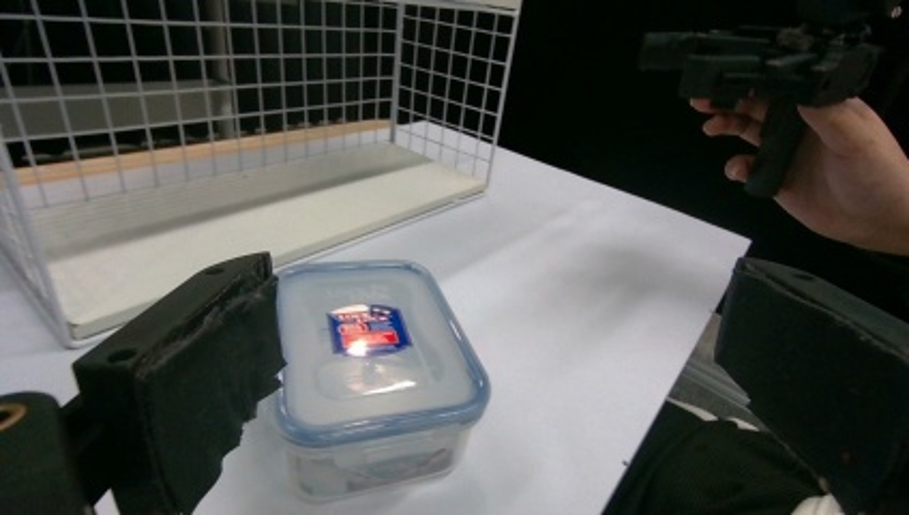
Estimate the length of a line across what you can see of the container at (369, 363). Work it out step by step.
Physical span ≈ 11.8 cm
Edge pixels: (374, 262), (384, 485)
Span in the image = √((384 − 374)² + (485 − 262)²) = 223 px
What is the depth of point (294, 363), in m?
0.201
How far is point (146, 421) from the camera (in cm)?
5.7
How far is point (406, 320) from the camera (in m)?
0.235
